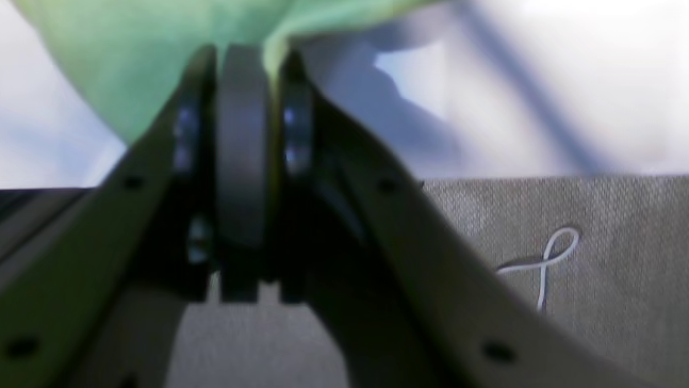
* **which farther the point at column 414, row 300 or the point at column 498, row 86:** point at column 498, row 86
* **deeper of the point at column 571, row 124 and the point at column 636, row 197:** point at column 636, row 197
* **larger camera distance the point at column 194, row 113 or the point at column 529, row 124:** point at column 529, row 124
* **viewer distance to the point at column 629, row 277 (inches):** 37.6
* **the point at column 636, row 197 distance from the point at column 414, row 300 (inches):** 36.5
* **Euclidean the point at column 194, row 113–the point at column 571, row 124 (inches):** 3.2
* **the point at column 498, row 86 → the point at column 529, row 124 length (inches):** 0.4
